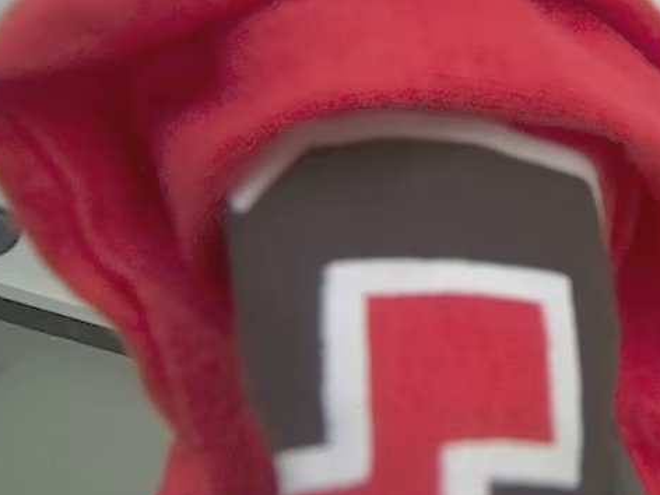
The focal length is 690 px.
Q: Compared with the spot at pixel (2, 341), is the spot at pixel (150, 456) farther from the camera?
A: No.
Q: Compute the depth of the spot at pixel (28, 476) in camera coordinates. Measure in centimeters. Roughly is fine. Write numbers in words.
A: Eighty-four centimetres.
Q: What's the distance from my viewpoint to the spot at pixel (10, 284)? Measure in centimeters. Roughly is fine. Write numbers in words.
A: One hundred ten centimetres.
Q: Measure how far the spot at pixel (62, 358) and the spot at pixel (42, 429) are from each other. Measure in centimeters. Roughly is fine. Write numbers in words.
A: Fifteen centimetres.
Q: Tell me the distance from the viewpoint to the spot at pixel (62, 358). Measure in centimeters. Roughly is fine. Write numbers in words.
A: One hundred five centimetres.
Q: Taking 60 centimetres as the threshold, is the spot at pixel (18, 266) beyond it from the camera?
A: Yes.
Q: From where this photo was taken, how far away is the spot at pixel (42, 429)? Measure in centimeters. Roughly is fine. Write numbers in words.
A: Ninety-one centimetres.
